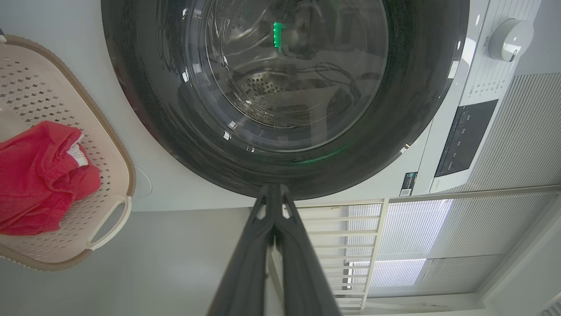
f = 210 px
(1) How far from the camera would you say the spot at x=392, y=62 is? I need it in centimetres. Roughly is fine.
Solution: 32 cm.
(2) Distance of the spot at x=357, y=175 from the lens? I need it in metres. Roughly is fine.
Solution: 0.39 m.
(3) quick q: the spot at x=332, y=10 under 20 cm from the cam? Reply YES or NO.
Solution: NO.
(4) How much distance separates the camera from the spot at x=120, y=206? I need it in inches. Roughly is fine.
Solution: 17 in.
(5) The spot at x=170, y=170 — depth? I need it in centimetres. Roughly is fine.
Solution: 44 cm.
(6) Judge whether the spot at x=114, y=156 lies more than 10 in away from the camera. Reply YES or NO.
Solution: YES.
